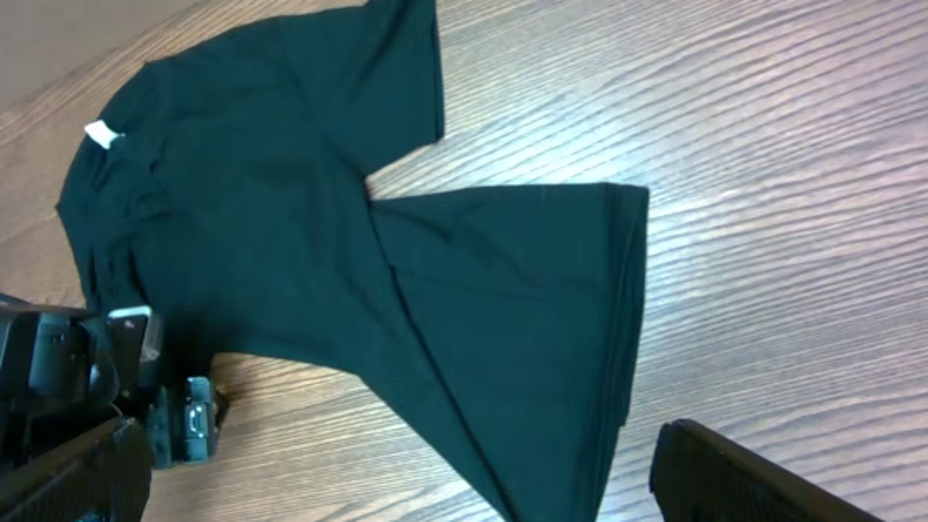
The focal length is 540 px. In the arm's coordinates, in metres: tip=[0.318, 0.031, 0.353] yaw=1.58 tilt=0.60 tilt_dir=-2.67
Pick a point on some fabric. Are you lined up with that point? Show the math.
Fabric: pixel (459, 293)
Going straight down, the gripper lands at: (534, 337)
Gap right in the image ≈ -0.062 m
Gap up in the image ≈ 0.036 m
Image right, in the arm's axes = (cos(yaw), sin(yaw)) = (cos(1.58), sin(1.58)) = (-0.009, 1.000)
Image up, in the arm's axes = (-sin(yaw), cos(yaw)) = (-1.000, -0.009)
Move = gap right * image right + gap up * image up = -0.062 * (-0.009, 1.000) + 0.036 * (-1.000, -0.009) = (-0.035, -0.062) m
Goal = tip + move = (0.318, 0.031) + (-0.035, -0.062) = (0.283, -0.031) m
Length of the move = sqrt((-0.035)^2 + (-0.062)^2) = 0.071 m
Lined up (within 0.02 m)? 0.071 >= 0.02, so no
